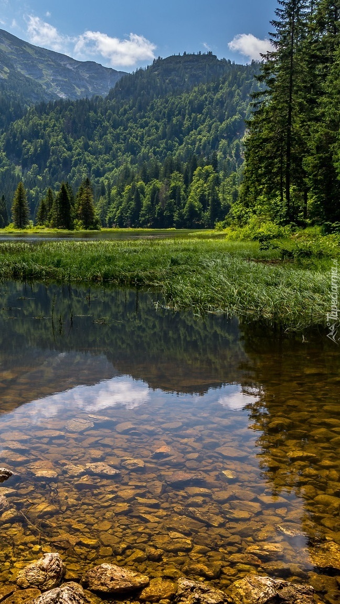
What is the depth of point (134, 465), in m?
5.02
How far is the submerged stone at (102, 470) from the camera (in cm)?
486.7
